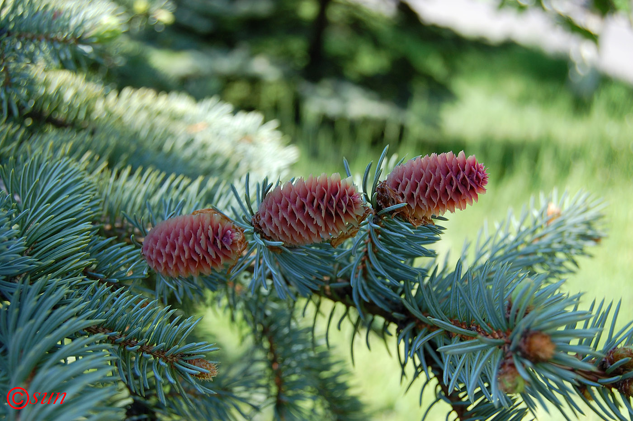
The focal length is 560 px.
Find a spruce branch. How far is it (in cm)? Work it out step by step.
Position in the image: (149, 342)
Endpoints: (86, 289), (213, 392)
Size in pixels = √((213 - 86)² + (392 - 289)²) = 164 px
Real size ≈ 6.2 cm
Distance from the camera = focal length · real size / size in pixels = 560 · 6.2 / 164 = 21.2 cm
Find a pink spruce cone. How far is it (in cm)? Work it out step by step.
Position in the image: (311, 210)
Endpoints: (252, 219), (362, 204)
Size in pixels = √((362 - 252)² + (219 - 204)²) = 111 px
Real size ≈ 4.2 cm
Distance from the camera = focal length · real size / size in pixels = 560 · 4.2 / 111 = 21.2 cm
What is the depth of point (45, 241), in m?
0.225
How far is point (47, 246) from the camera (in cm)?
22.2
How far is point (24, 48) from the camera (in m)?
0.288
